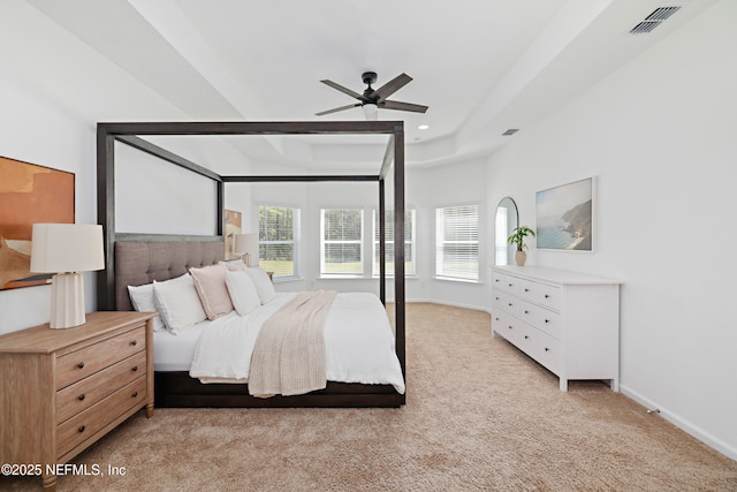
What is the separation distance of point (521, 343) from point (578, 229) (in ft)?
4.23

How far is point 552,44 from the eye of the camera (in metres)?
2.59

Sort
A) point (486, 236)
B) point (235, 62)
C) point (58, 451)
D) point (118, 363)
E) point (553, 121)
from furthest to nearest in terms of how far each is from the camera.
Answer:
point (486, 236), point (553, 121), point (235, 62), point (118, 363), point (58, 451)

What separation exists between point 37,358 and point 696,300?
3701 mm

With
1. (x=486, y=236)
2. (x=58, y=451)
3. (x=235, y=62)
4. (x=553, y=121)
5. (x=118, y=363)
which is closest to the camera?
(x=58, y=451)

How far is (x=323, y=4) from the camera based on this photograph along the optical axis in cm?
237

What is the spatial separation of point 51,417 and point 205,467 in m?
0.77

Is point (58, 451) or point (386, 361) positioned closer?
point (58, 451)

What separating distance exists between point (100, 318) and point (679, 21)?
4.22 meters

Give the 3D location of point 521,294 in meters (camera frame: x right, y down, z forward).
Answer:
(1.60, 0.51, 3.52)

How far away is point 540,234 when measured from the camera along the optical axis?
4074 mm

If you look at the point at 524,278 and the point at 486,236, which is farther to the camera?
the point at 486,236

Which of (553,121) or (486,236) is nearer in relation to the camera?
(553,121)

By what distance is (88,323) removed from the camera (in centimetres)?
204

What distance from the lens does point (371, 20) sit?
2559 millimetres

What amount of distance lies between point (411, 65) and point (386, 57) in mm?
298

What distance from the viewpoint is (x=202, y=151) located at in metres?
3.97

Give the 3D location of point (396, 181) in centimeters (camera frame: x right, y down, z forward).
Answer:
(21, -48, 252)

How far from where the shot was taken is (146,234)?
2943 mm

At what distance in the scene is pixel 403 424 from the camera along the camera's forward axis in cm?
225

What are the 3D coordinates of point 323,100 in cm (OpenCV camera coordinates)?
(-55, -176, 407)

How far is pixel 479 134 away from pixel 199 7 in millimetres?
3511

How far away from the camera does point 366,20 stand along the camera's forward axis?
2.56 meters
